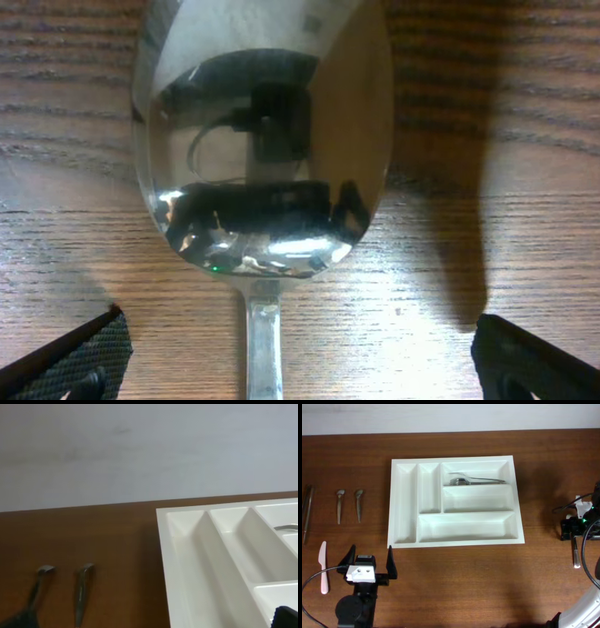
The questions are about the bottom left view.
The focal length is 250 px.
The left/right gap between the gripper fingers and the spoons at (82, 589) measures 107 mm to the left.
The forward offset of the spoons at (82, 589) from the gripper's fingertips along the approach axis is 211 mm.
